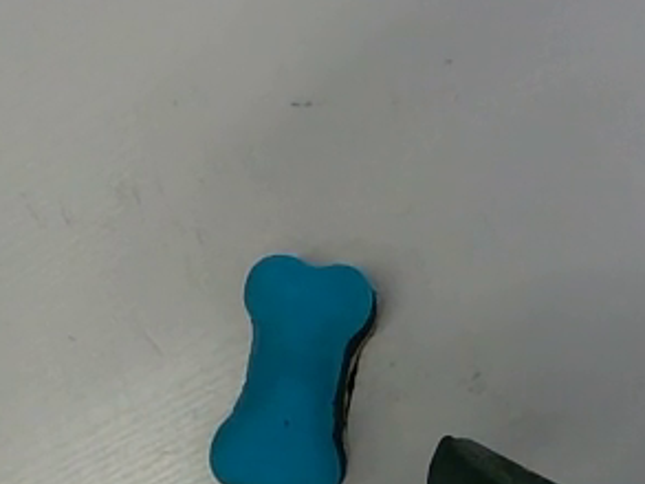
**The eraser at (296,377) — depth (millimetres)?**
The depth is 252 millimetres.

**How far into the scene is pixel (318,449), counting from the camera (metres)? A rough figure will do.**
Depth: 0.25 metres.

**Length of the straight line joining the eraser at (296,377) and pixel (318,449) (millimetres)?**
Approximately 22 millimetres.

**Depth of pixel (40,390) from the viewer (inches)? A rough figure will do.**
That's 11 inches.

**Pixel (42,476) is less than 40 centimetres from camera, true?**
yes

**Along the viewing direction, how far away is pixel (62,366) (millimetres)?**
Approximately 280 millimetres.

